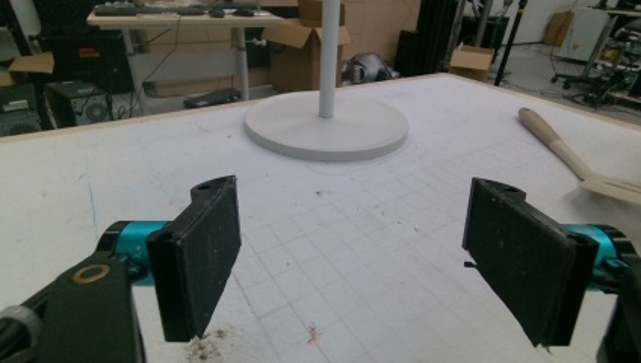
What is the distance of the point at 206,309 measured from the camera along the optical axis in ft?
0.252

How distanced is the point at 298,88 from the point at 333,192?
228.1 cm

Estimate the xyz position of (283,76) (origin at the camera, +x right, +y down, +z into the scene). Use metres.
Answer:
(-0.288, -0.815, 2.545)

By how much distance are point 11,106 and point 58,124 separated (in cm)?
25.3

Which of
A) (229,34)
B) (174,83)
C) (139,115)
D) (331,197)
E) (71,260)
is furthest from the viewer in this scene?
(174,83)

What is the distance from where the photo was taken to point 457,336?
18.0cm

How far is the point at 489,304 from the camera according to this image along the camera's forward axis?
200mm

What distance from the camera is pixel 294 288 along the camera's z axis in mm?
204

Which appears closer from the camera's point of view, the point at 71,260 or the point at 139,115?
the point at 71,260

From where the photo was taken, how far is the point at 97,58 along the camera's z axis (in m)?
2.230

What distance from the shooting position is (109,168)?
1.036ft

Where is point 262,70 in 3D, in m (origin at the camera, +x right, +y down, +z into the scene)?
(-0.466, -0.888, 2.619)

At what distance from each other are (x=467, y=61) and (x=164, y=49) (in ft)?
7.059

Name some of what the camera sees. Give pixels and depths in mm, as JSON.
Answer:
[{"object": "spatula", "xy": [567, 152], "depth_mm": 373}]

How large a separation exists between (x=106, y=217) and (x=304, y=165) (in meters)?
0.177

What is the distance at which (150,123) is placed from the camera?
1.349 ft

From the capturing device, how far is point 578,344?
0.180m

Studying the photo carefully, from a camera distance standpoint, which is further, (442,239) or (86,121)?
(86,121)
